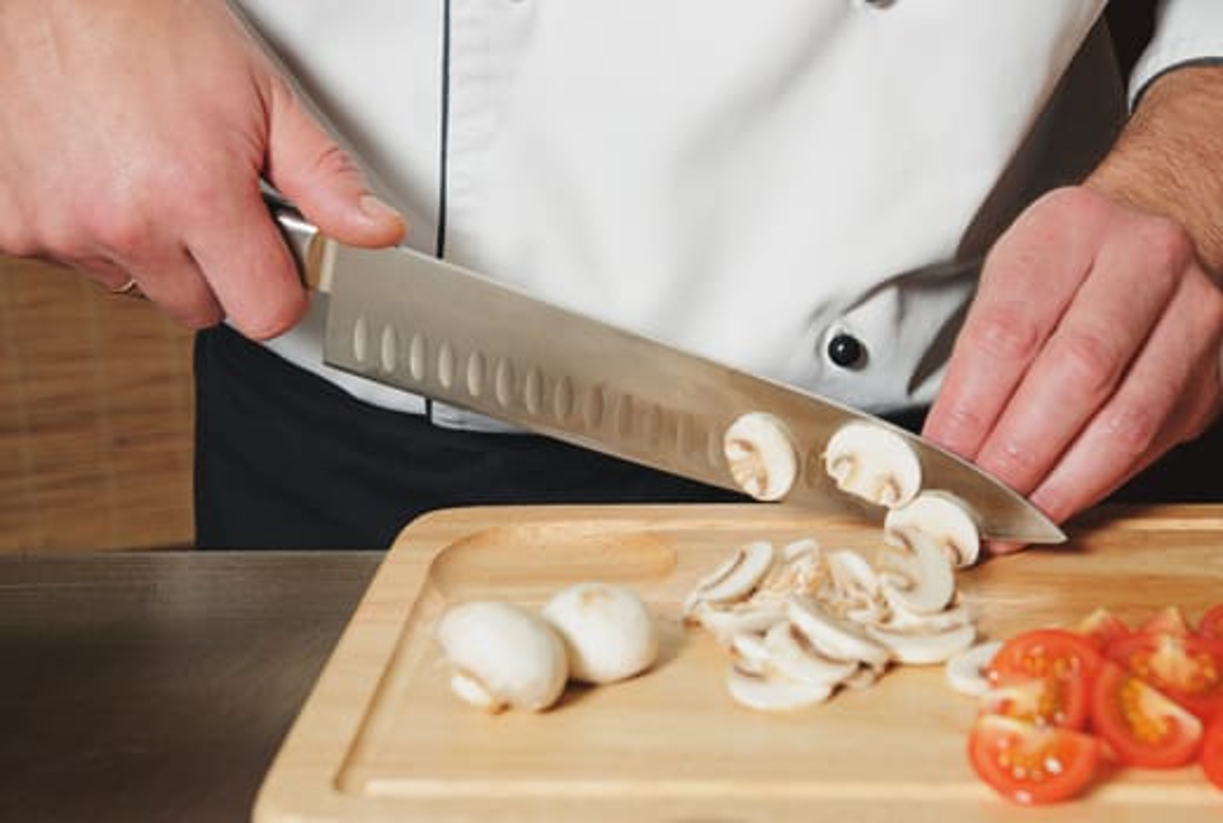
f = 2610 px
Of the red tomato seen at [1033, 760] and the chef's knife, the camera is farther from the chef's knife.
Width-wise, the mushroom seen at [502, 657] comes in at 1.5 inches.
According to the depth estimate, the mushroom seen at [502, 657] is 26.8 inches from the camera.
